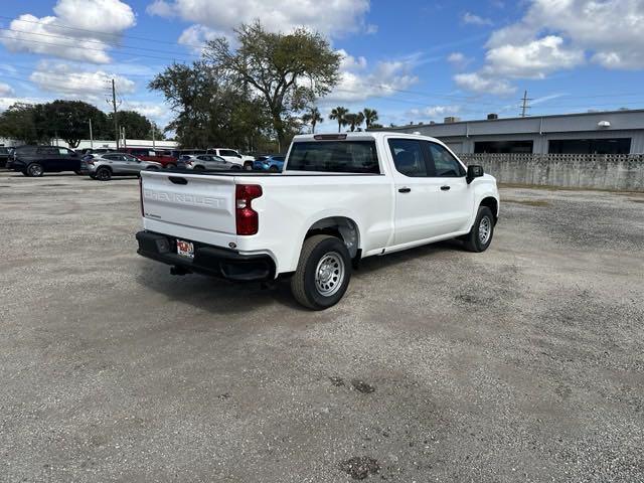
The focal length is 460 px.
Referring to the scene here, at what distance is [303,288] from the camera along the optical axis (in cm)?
457

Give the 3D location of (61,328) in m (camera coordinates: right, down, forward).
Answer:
(-2.47, 0.83, 4.38)

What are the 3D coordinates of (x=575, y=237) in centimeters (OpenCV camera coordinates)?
(514, -7, 935)

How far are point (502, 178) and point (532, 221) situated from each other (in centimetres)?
1736

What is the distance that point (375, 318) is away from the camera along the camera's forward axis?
4.71 metres

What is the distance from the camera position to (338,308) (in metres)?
4.98

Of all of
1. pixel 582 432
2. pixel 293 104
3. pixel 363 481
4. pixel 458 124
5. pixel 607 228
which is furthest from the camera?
pixel 293 104

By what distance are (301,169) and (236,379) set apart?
3.49 m

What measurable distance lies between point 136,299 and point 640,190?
2455 cm

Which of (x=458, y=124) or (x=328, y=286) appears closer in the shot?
(x=328, y=286)

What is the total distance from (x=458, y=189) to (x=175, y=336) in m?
4.50

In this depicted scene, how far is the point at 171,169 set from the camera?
191 inches

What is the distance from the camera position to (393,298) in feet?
17.6

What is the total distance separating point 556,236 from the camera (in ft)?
31.0

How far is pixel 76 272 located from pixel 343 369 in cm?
447

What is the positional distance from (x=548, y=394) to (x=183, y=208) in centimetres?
351

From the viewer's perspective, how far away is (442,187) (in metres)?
6.36

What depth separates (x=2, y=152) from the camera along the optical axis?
2995 cm

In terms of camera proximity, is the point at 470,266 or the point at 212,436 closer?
the point at 212,436

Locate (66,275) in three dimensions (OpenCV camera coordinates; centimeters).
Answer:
(-341, 45, 616)

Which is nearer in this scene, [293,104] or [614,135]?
[614,135]

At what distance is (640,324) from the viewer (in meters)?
4.66

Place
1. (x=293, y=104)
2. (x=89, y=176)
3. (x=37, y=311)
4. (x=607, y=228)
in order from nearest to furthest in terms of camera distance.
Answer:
(x=37, y=311) → (x=607, y=228) → (x=89, y=176) → (x=293, y=104)
